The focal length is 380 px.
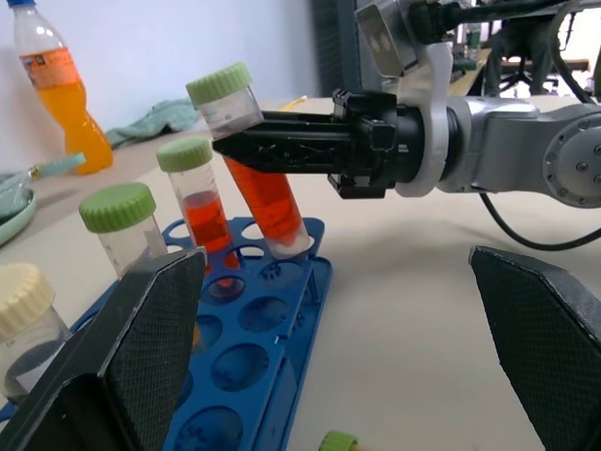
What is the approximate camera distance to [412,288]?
0.869 ft

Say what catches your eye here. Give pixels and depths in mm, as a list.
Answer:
- red tube [268, 202]: 233 mm

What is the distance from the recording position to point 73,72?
0.553 metres

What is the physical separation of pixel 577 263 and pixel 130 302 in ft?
0.913

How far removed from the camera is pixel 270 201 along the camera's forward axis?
0.232 meters

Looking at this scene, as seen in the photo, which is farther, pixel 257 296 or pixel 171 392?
pixel 257 296

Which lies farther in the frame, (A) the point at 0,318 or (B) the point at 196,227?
(B) the point at 196,227

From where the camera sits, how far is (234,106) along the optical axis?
0.198 meters

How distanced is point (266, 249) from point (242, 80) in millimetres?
112

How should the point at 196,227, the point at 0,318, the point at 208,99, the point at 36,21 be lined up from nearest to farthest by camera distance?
the point at 0,318 < the point at 208,99 < the point at 196,227 < the point at 36,21

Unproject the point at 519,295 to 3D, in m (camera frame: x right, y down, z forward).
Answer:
(0.047, 0.015, 0.080)

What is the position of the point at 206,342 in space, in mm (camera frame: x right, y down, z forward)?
(-51, 64, 207)

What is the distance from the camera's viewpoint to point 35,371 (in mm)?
143

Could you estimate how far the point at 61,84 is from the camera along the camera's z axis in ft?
1.777

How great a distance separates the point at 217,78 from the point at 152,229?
8.3 centimetres

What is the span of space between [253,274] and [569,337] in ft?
0.628

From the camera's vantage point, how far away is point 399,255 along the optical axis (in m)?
0.300

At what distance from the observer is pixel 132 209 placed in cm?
17.9
